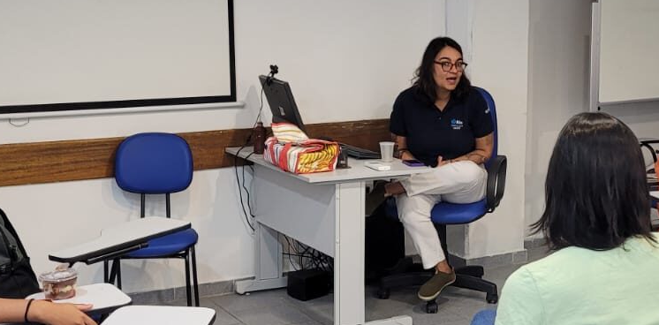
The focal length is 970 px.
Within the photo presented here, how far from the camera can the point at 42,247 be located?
14.4ft

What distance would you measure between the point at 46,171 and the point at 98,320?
186 cm

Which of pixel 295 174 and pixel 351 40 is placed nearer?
pixel 295 174

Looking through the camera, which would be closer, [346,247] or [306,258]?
[346,247]

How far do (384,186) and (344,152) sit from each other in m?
0.36

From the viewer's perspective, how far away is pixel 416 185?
4419 millimetres

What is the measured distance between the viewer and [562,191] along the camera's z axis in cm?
176

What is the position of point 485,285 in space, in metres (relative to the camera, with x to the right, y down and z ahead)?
(0.74, 0.58, 4.55)

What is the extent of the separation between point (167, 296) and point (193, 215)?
40cm

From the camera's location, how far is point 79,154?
4.37 meters

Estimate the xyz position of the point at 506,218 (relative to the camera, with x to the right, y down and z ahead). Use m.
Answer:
(0.95, 0.30, 5.17)

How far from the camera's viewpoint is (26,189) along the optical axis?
14.2ft

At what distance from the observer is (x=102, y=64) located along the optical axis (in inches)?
173

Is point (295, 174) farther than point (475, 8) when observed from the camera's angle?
No

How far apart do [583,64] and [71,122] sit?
292 cm

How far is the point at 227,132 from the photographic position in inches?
184

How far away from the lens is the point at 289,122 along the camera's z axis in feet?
13.7

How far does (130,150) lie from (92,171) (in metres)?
0.20

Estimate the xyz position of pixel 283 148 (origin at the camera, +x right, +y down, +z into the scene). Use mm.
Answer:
(-192, -58, 4091)

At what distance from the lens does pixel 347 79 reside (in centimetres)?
488

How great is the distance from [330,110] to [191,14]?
0.85m
